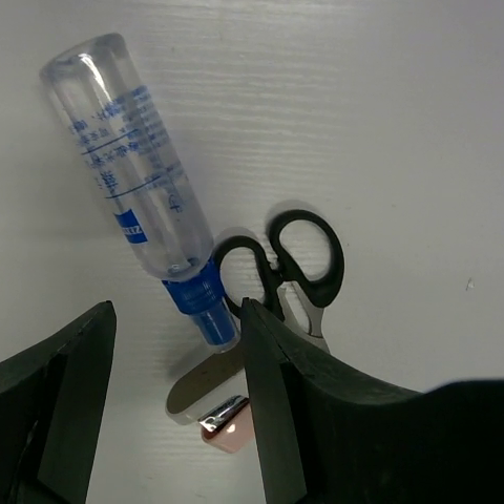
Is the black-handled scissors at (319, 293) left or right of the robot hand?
right

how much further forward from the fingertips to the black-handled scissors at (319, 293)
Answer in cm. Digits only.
3.0

